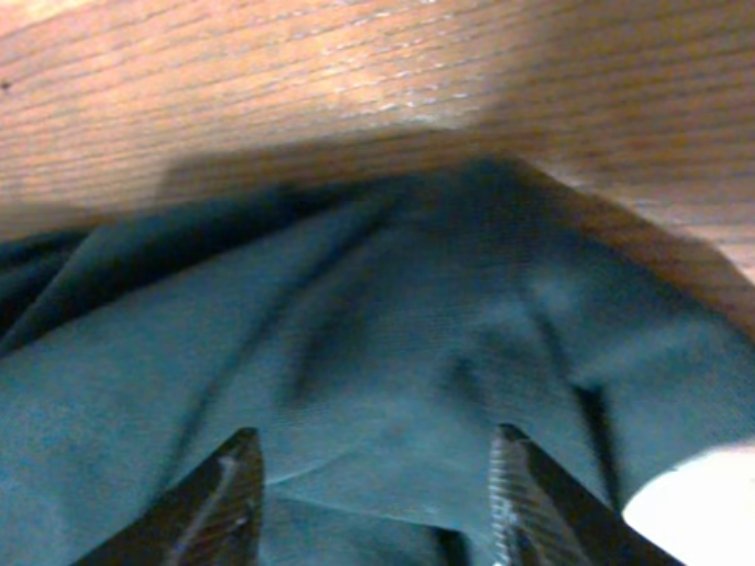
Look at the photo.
<question>to reach the black garment at <376, 316> the gripper should move how much each direction in its frame
Report lengths in meters.</question>
<answer>right 0.000 metres, then up 0.004 metres, then forward 0.051 metres</answer>
